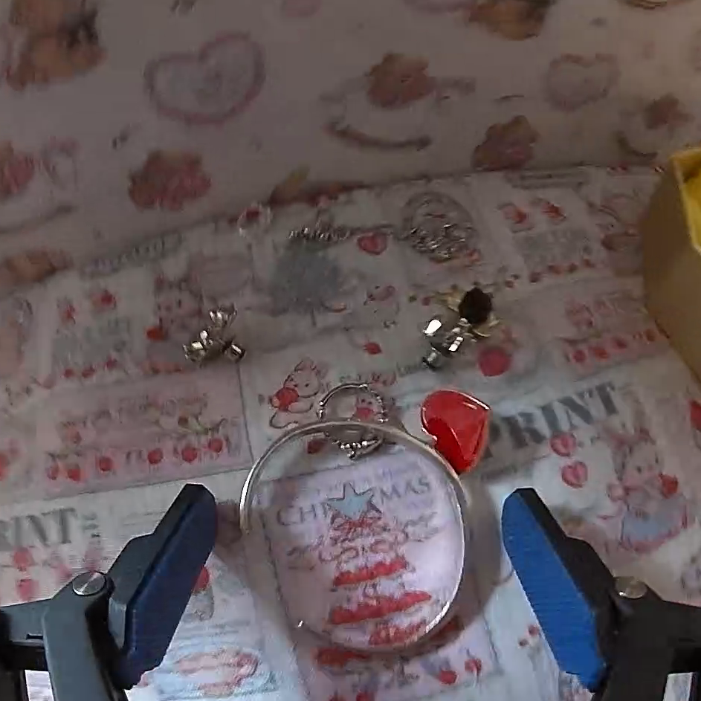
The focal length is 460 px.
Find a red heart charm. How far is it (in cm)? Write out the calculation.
Position in the image: (454, 419)
Endpoints: (435, 444), (482, 403)
Span in the image = sqrt((482 - 435)**2 + (444 - 403)**2) = 62 px
Actual span ~ 1.8 cm
Distance from the camera = focal length * actual span / span in the image = 460 * 1.8 / 62 = 13.4 cm
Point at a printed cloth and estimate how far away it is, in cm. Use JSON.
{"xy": [0, 463], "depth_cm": 12.3}
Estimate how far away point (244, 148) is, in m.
0.137
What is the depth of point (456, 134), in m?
0.153
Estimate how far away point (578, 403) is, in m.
0.135
